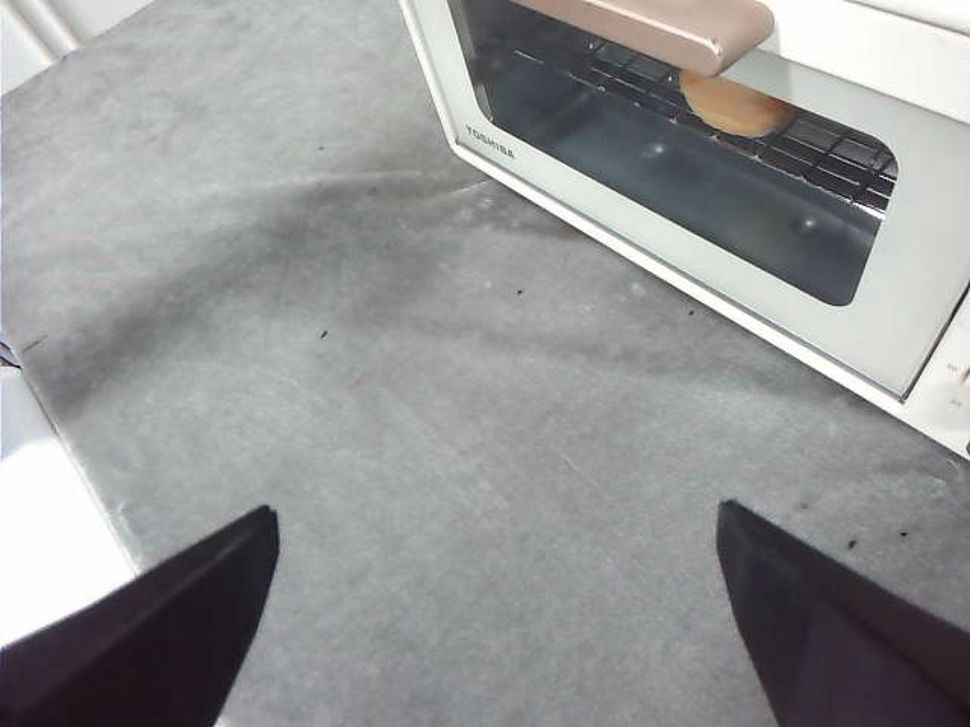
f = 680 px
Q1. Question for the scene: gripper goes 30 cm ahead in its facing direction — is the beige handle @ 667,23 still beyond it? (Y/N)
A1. N.

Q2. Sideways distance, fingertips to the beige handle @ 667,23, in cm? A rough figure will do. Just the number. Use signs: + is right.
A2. 5

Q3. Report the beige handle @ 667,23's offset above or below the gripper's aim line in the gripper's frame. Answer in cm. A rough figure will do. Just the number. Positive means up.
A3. 9

